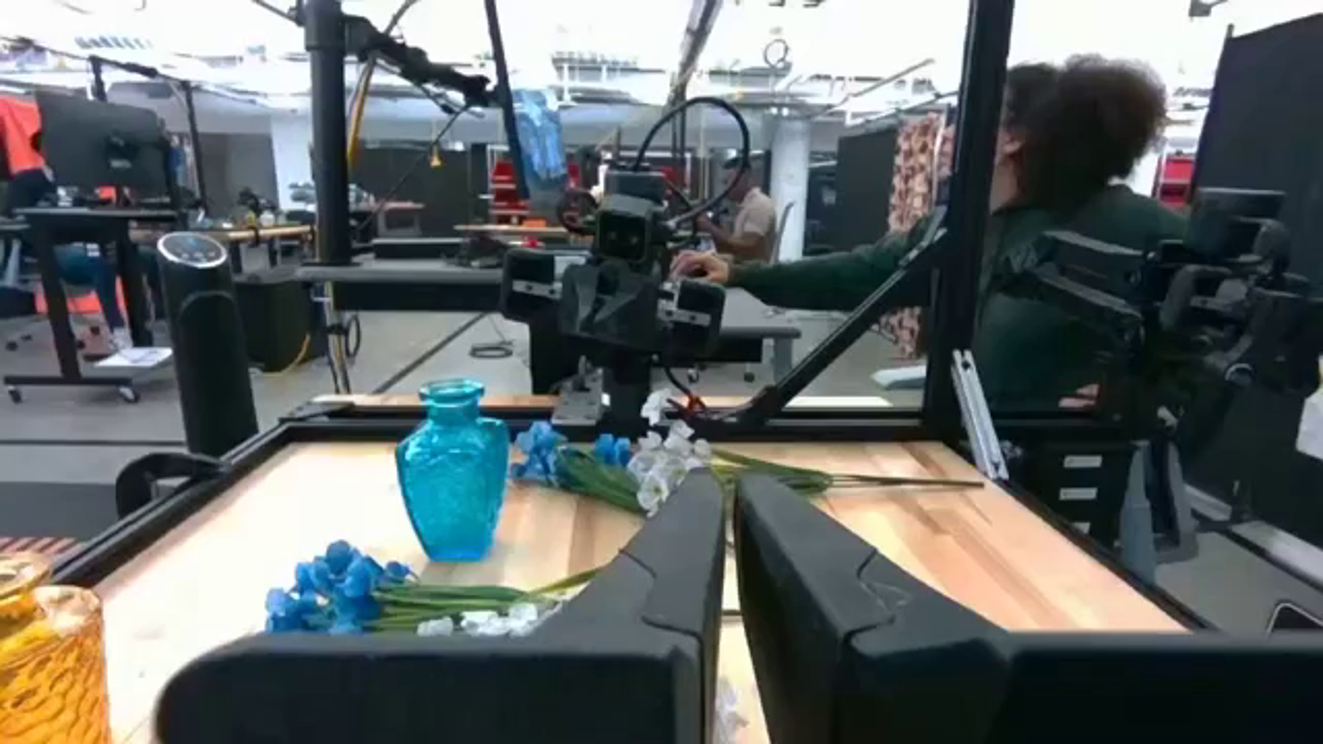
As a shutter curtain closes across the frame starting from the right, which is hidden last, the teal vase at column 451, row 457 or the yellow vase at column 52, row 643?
the yellow vase
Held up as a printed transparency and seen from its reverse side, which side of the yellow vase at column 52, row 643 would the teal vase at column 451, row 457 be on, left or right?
left
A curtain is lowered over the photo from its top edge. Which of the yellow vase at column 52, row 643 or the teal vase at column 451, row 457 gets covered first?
the teal vase
